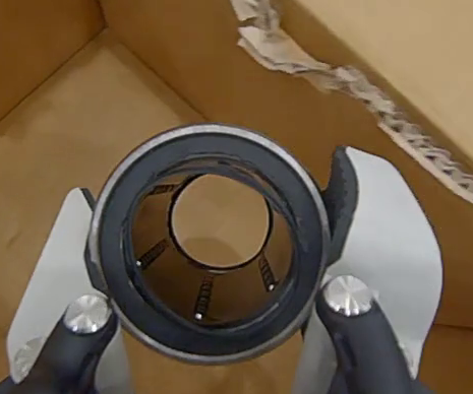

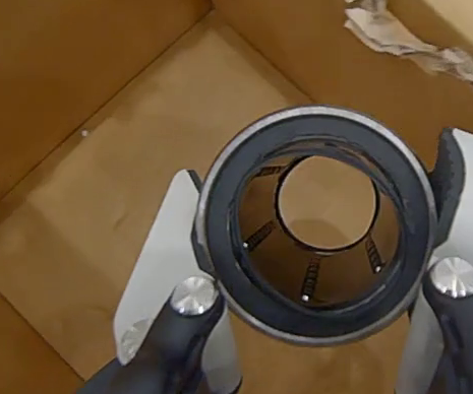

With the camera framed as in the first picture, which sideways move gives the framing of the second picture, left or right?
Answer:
left
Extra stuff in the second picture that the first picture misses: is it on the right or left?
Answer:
left
